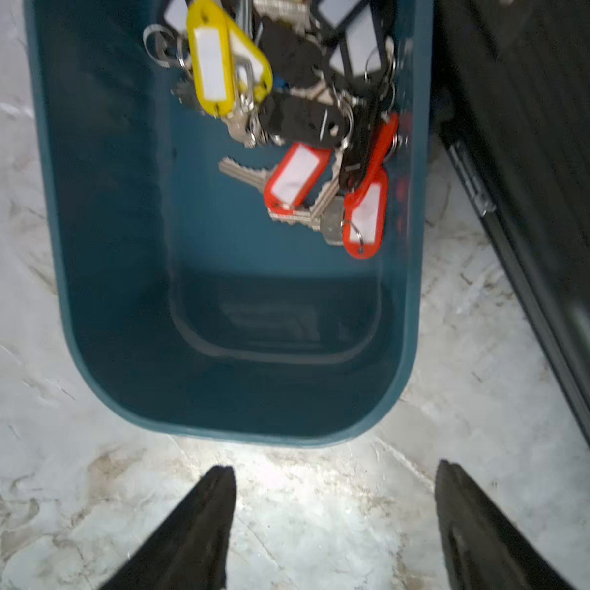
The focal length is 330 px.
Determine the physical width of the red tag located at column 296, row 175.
approximately 0.023 m
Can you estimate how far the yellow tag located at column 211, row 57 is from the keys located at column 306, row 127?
approximately 0.059 m
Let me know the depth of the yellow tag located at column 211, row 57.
approximately 0.175 m
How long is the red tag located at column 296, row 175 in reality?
approximately 0.042 m
